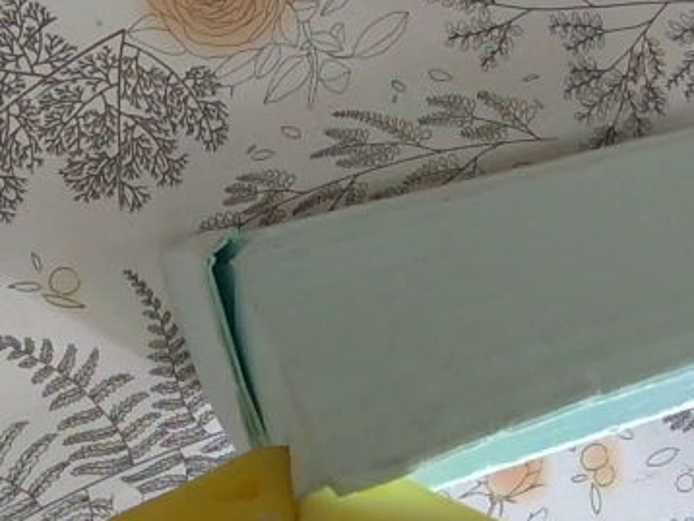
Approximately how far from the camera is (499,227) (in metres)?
0.134

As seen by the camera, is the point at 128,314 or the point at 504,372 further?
the point at 128,314

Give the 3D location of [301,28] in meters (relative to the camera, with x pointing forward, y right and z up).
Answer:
(0.208, -0.013, 0.065)

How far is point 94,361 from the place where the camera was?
0.191 metres

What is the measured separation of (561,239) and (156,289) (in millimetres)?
107

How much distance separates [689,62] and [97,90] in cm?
18.3

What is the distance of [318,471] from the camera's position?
85mm

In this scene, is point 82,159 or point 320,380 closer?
point 320,380

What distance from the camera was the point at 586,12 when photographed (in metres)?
0.234

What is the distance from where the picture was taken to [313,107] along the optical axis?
0.684 feet

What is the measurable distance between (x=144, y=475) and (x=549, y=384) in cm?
12.3

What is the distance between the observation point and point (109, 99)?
192mm

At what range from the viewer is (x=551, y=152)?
0.754 feet

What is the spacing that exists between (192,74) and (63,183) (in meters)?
0.045

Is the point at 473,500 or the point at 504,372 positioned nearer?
the point at 504,372

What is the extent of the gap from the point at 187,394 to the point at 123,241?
4.4 centimetres

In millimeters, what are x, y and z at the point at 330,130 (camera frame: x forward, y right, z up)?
(210, -5, 36)

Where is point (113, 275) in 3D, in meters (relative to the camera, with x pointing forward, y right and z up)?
(0.193, -0.061, -0.004)

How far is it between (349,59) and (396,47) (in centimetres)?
1.5

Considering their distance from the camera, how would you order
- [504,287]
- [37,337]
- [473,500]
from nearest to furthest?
[504,287], [37,337], [473,500]

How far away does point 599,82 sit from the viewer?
0.235 metres

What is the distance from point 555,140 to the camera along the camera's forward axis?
230 millimetres

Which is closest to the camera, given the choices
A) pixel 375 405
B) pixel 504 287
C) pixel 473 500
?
pixel 375 405
